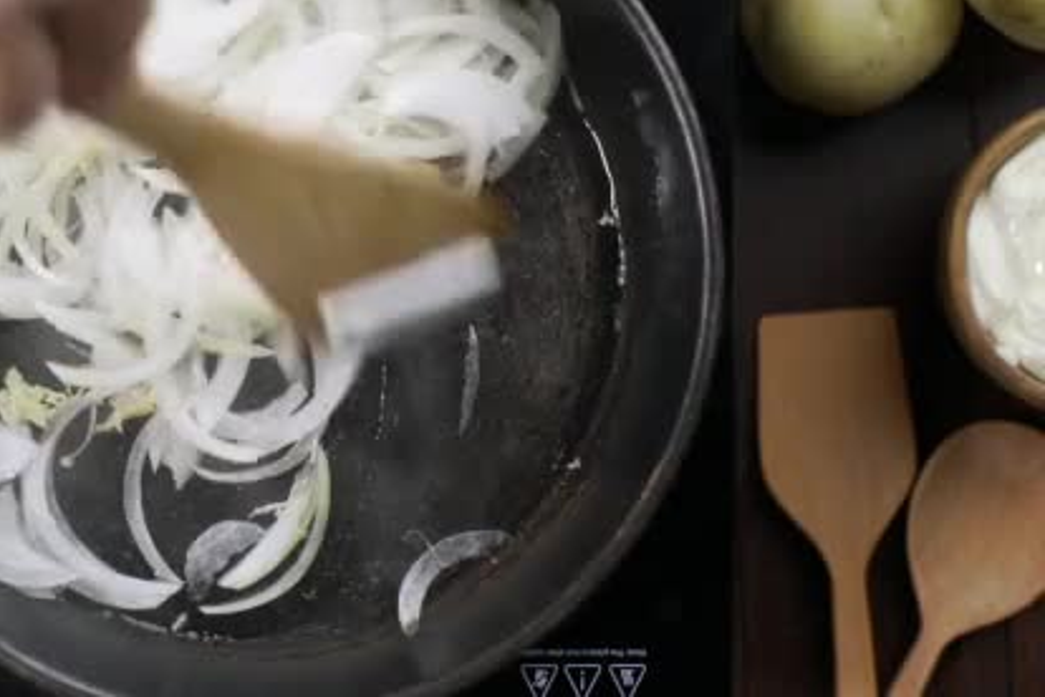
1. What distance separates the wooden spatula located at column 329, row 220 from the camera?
around 58.4 cm
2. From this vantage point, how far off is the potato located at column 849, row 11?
around 70.2 cm
